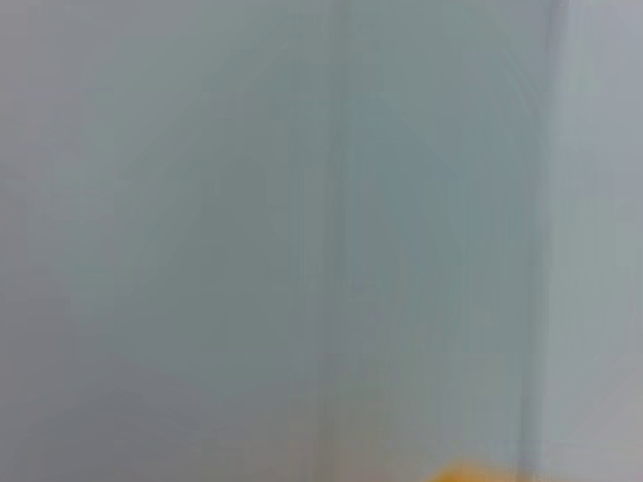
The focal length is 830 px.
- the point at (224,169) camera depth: 49 cm
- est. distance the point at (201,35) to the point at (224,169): 8 cm
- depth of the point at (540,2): 85 cm
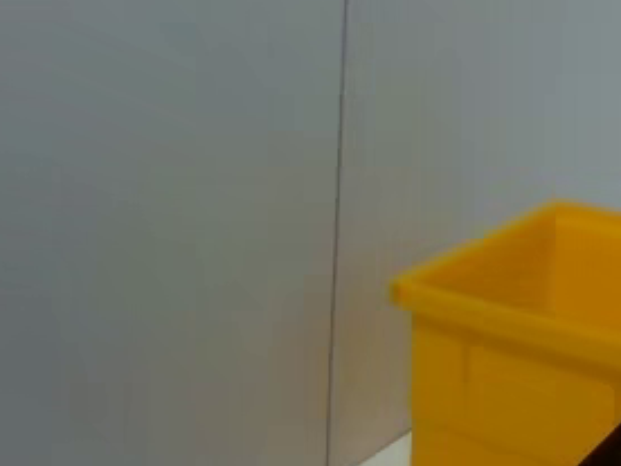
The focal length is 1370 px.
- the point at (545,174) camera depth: 75 cm
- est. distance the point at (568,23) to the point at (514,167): 8 cm
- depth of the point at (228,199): 52 cm
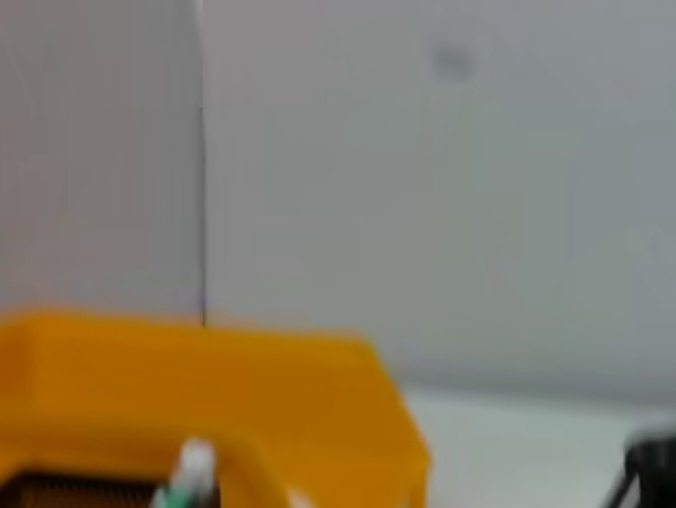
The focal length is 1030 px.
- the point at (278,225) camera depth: 83 cm
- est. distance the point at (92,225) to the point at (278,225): 18 cm
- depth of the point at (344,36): 80 cm
